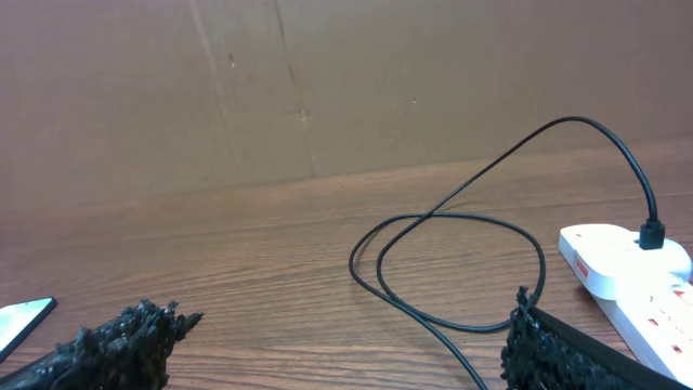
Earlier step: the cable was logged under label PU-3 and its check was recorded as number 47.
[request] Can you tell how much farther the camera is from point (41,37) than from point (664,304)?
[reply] 36.5cm
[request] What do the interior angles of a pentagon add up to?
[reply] The interior angles of a pentagon add up to 540 degrees.
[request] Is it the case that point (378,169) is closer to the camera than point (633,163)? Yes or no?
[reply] no
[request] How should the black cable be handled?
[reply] Hold it by its firm end rather than tugging on the cord, and avoid bending it sharply.
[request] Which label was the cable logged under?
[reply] The cable was logged under label PU-3.
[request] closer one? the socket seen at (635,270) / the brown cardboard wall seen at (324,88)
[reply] the socket
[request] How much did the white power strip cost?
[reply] Can't tell from the photo.
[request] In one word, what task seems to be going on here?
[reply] Plugging
